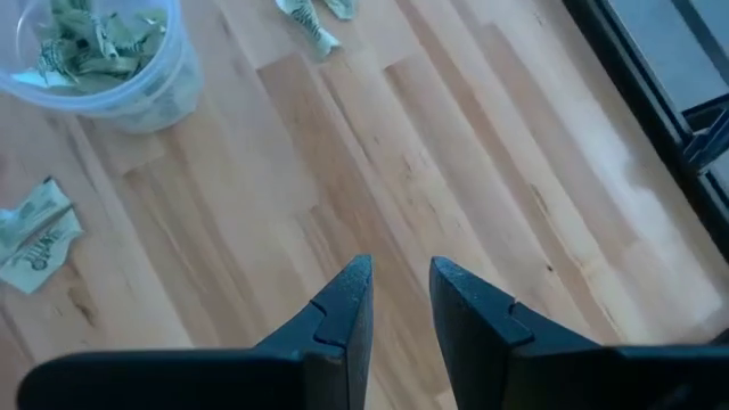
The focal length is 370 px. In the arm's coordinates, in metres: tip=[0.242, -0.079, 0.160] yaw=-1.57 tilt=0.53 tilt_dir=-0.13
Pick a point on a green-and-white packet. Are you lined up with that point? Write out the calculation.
Green-and-white packet: pixel (37, 261)
Going straight down, the gripper lands at: (368, 268)
Error right in the image ≈ -0.230 m
Error up in the image ≈ 0.004 m
Image right, in the arm's axes = (cos(yaw), sin(yaw)) = (cos(-1.57), sin(-1.57)) = (0.001, -1.000)
Image up, in the arm's axes = (-sin(yaw), cos(yaw)) = (1.000, 0.001)
Move = error right · image right + error up · image up = -0.230 · (0.001, -1.000) + 0.004 · (1.000, 0.001) = (0.004, 0.230) m
Goal = tip + move = (0.242, -0.079) + (0.004, 0.230) = (0.246, 0.151) m
Length of the move = √(0.004² + 0.230²) = 0.230 m
Lined up (within 0.02 m)? 0.230 ≥ 0.02, so no
